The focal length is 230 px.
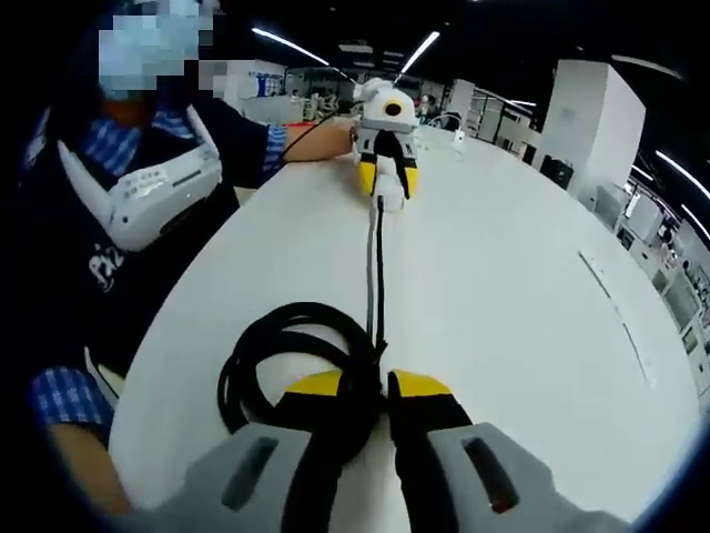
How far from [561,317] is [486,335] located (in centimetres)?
12.2

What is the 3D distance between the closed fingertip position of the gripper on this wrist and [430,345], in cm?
4.4

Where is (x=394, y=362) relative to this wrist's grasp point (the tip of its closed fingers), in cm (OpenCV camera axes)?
(0.6, 0.4, 1.5)

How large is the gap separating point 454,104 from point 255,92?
5.21 m

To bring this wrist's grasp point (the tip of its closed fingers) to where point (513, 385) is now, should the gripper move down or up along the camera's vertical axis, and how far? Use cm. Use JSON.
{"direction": "down", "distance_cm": 2.9}

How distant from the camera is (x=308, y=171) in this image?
0.38 m

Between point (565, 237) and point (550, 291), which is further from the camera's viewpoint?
point (565, 237)

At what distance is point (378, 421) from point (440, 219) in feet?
0.86

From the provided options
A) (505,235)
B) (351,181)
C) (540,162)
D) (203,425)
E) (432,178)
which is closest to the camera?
(203,425)

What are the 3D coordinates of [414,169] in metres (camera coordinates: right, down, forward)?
(0.065, -0.141, 0.300)

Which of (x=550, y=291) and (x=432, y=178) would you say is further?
(x=432, y=178)

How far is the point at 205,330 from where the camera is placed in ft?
0.45

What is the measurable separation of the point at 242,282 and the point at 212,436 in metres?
0.12

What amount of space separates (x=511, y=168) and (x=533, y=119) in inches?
124.29

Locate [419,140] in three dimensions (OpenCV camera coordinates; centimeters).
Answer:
(20.5, -51.1, 80.1)

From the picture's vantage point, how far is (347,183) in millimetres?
348

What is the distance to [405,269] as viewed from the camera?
0.21m

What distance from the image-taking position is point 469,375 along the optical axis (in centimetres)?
13.9

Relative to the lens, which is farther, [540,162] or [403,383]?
[540,162]

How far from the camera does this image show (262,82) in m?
4.02

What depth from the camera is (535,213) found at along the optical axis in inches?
16.42

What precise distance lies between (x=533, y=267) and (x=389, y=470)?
0.28m

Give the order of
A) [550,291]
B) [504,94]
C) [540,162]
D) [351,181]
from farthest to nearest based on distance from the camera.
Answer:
[504,94] > [540,162] > [351,181] > [550,291]

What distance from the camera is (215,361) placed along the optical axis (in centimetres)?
12.1

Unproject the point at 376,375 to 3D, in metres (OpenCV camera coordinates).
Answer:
(0.005, 0.062, 0.129)

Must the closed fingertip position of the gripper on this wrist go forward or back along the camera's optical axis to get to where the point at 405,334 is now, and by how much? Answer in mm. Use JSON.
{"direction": "forward", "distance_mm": 32}

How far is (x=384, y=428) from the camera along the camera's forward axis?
110 millimetres
